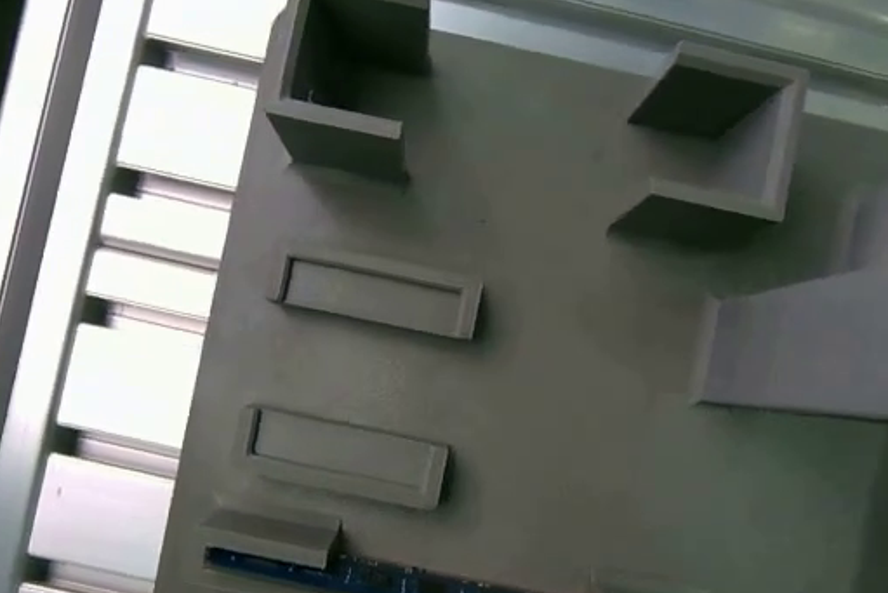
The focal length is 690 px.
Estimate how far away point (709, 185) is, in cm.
19.8
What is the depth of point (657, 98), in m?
0.18
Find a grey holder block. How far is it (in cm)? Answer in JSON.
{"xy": [391, 293], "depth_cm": 19.0}
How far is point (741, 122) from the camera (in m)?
0.18
